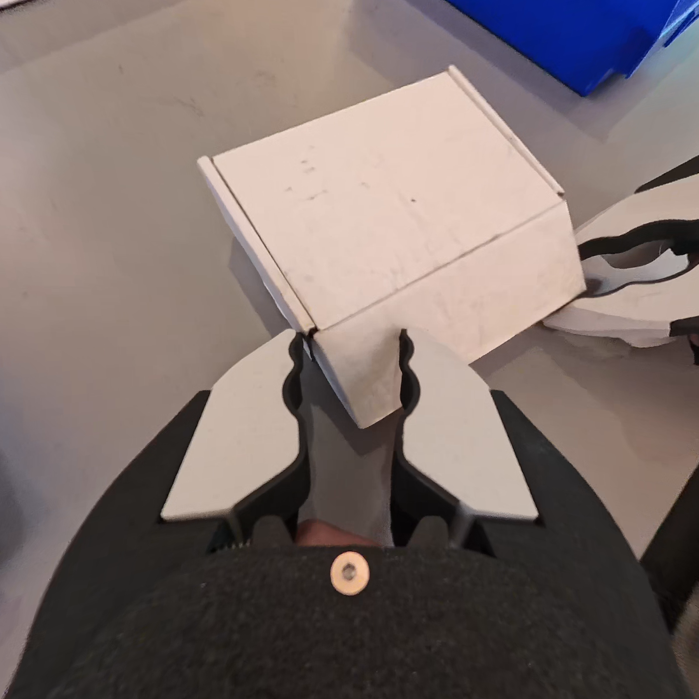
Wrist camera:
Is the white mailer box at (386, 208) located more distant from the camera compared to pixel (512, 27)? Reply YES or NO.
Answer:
NO
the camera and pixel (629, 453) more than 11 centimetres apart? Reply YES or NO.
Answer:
YES
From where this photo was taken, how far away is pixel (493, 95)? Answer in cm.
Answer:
26.3 centimetres
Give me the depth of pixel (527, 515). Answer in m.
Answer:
0.059 metres
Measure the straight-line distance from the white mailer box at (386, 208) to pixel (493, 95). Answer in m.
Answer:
0.207 metres
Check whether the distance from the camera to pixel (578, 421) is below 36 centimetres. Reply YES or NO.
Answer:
YES
